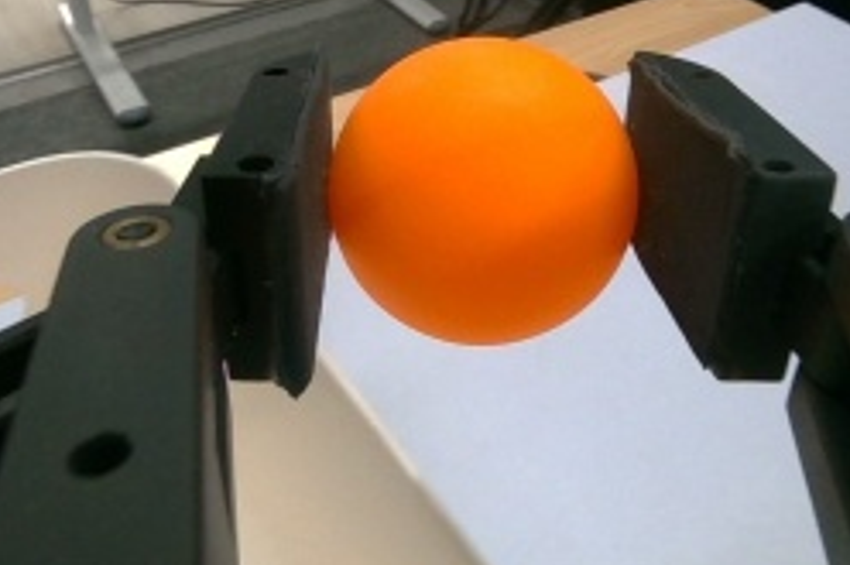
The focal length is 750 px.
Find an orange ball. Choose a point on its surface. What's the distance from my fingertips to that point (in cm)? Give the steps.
Where the fingertips would meet: pixel (464, 146), depth: about 10.8 cm
Orange ball: pixel (484, 179), depth: about 9.8 cm
Ahead = object depth - fingertip depth = 9.8 - 10.8 = -1.0 cm
Right of the fingertips: about 0.2 cm
Down from the fingertips: about 0.5 cm
Straight-line distance = sqrt(ahead^2 + right^2 + down^2) = sqrt((-1.0)^2 + 0.2^2 + 0.5^2) = 1.1 cm
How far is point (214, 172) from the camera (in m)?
0.082
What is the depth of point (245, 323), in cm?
8.7
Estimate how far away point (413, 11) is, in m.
1.995
